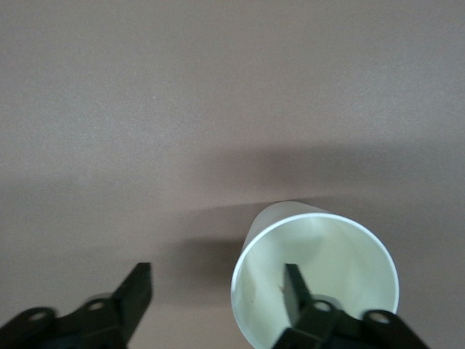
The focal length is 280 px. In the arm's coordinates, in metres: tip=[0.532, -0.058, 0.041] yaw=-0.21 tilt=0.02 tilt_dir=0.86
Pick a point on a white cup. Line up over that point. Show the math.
White cup: at (347, 269)
Going straight down, the gripper lands at: (220, 255)
Error right in the picture ~ 0.080 m
Error up in the picture ~ 0.003 m
Picture right, in the arm's axes = (cos(yaw), sin(yaw)) = (cos(-0.21), sin(-0.21)) = (0.978, -0.208)
Picture up, in the arm's axes = (-sin(yaw), cos(yaw)) = (0.208, 0.978)
Move = error right * picture right + error up * picture up = 0.080 * (0.978, -0.208) + 0.003 * (0.208, 0.978) = (0.079, -0.014) m
Goal = tip + move = (0.532, -0.058) + (0.079, -0.014) = (0.611, -0.072) m
Length of the move = sqrt(0.079**2 + (-0.014)**2) = 0.080 m
Lined up before moving (within 0.02 m)? 0.080 >= 0.02, so no
